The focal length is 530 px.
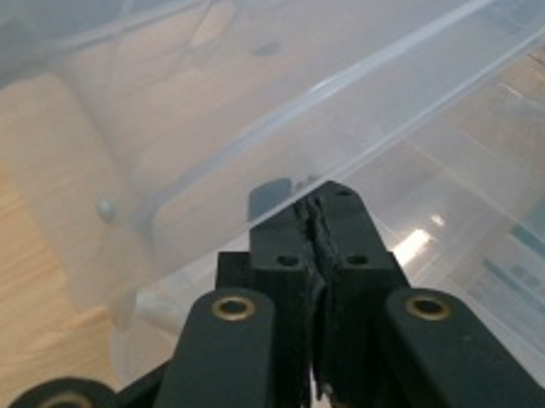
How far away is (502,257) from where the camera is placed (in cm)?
36.8

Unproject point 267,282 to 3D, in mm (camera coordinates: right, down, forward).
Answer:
(-1, 12, 82)

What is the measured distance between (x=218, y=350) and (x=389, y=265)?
0.031 meters

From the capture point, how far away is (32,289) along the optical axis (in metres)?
0.340

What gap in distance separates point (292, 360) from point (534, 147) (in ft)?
1.315

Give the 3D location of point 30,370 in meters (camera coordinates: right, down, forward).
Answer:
(-0.144, 0.099, 0.309)

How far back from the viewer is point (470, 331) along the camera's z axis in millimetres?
68

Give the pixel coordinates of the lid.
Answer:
(277,57)

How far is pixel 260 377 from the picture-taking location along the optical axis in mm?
60

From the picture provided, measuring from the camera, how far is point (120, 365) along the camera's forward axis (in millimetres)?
318

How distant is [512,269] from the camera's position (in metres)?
0.363

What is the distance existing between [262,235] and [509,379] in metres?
0.046

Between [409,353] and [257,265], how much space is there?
0.027m

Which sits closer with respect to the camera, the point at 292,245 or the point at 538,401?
the point at 538,401

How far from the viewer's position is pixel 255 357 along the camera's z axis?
6.3cm

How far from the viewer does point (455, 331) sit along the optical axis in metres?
0.068

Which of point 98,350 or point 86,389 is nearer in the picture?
point 86,389
